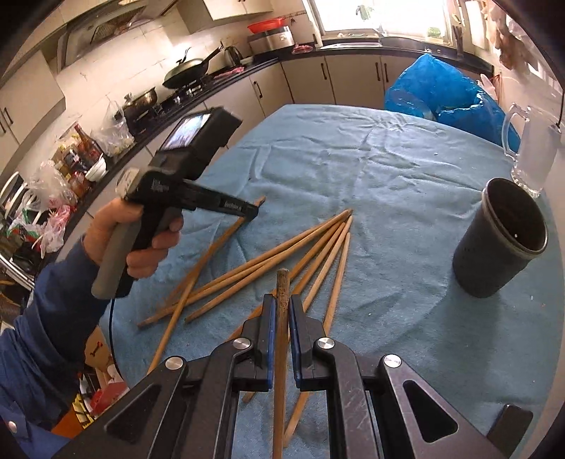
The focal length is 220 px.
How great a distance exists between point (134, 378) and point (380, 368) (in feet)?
0.988

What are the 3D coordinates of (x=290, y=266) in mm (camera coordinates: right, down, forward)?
(13, 25, 244)

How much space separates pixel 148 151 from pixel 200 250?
31.78 inches

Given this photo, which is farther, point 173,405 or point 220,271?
point 220,271

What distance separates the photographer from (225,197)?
0.641 ft

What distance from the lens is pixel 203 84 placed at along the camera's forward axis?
3.325ft

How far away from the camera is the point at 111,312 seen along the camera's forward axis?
282mm

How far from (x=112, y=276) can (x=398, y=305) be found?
0.901 ft

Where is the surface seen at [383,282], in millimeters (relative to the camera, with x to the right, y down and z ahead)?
(108, 39, 202)

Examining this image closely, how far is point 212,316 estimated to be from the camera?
23.5cm

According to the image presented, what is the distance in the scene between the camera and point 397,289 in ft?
0.631

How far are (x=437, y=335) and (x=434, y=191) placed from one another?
0.193m

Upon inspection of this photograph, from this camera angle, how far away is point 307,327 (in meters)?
0.092

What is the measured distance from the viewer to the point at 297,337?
8.4cm

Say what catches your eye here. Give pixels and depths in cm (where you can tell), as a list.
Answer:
- blue plastic bag [441, 91]
- black cylindrical holder [501, 240]
- teal cloth [388, 159]: 29.7 cm
- glass mug [533, 151]

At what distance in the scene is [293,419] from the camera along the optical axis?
0.143 m

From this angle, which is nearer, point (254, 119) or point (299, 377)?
point (299, 377)

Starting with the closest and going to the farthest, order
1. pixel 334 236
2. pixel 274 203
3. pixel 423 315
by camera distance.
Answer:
pixel 423 315, pixel 334 236, pixel 274 203
